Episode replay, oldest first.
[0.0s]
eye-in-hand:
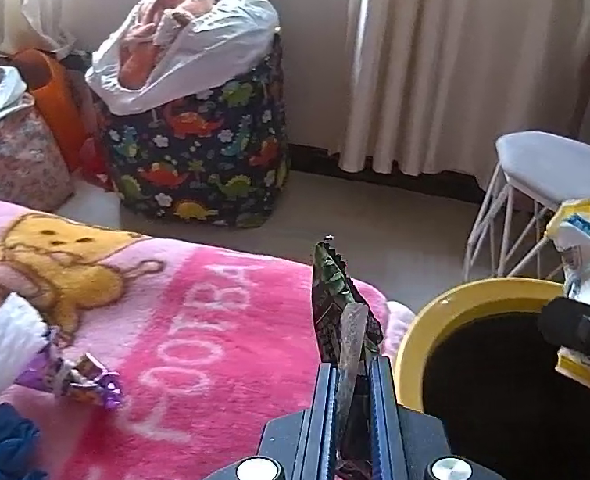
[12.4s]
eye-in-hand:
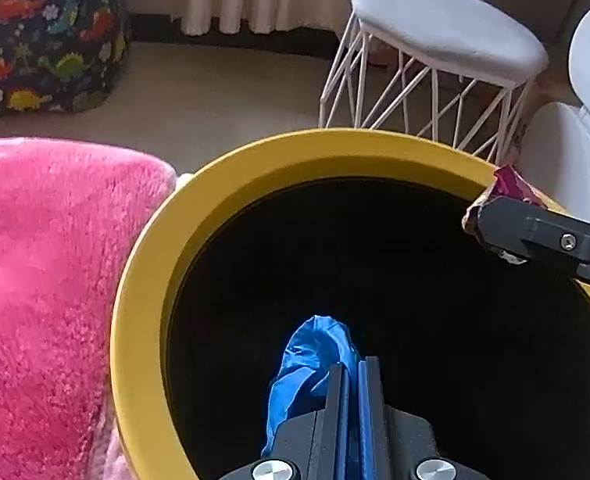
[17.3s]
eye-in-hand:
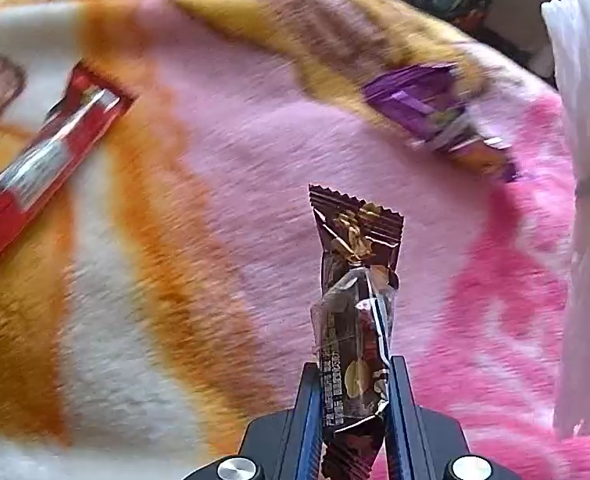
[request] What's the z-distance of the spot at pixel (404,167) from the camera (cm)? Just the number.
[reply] 20.9
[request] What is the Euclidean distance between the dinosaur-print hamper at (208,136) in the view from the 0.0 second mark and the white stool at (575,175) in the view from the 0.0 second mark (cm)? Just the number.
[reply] 82.3
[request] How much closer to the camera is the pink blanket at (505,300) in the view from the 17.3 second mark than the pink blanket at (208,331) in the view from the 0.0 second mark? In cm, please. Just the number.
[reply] 16.0
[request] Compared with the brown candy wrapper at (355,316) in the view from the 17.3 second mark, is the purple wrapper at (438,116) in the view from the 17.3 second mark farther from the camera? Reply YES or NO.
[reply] YES
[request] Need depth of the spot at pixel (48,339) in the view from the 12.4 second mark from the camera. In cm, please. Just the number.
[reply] 19.3
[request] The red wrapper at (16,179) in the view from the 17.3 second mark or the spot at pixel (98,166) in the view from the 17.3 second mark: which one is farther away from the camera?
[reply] spot at pixel (98,166) in the view from the 17.3 second mark
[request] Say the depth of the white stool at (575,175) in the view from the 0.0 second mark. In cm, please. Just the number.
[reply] 77.0
